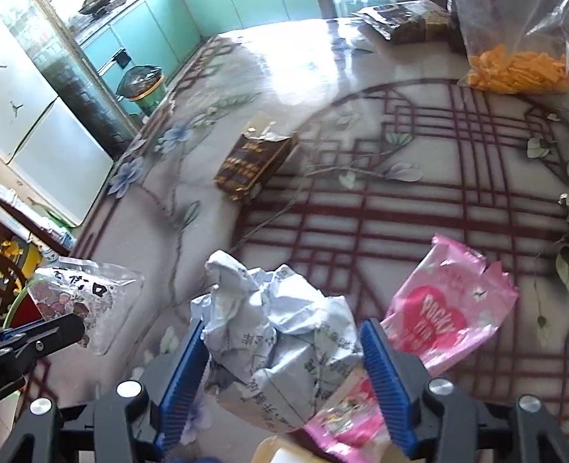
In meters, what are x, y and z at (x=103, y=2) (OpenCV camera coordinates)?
(-1.304, -1.674, 1.598)

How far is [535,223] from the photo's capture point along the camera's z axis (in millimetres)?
210

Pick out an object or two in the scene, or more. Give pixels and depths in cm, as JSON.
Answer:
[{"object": "dark packet", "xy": [402, 19], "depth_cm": 37.3}, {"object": "pink snack wrapper", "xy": [439, 313], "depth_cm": 18.4}]

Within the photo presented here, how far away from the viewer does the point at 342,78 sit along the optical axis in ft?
1.220

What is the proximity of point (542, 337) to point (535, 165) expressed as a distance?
169mm

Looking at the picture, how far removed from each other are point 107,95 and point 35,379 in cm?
165.6

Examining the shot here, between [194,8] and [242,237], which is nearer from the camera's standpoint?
[242,237]

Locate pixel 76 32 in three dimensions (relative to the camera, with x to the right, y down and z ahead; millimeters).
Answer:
(-1533, -1496, 1660)

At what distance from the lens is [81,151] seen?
5.052 feet

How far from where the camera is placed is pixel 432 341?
0.591ft

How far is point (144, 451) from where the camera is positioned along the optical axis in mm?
59

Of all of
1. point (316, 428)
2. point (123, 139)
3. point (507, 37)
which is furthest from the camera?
point (123, 139)

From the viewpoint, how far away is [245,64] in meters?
0.460

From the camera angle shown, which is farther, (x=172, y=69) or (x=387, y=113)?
(x=172, y=69)

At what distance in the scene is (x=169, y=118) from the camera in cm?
43.3

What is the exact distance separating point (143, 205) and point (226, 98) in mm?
188

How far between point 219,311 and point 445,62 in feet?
1.390

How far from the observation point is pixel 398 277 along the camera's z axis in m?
0.225
